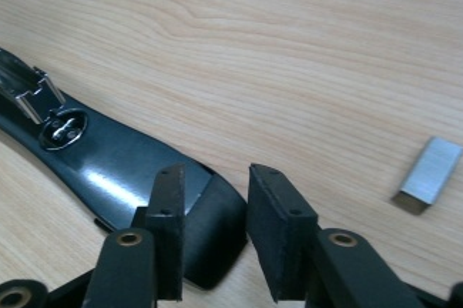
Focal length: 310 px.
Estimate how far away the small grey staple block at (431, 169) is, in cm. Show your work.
Real span ≈ 3.6 cm
Opposite edges: (407, 210), (449, 142)
Apparent span = √((449 - 407)² + (210 - 142)²) = 80 px
Distance from the camera = focal length × real span / apparent span = 310 × 3.6 / 80 = 13.9 cm
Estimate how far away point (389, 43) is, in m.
0.187
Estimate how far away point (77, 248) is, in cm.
14.5
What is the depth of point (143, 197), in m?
0.138
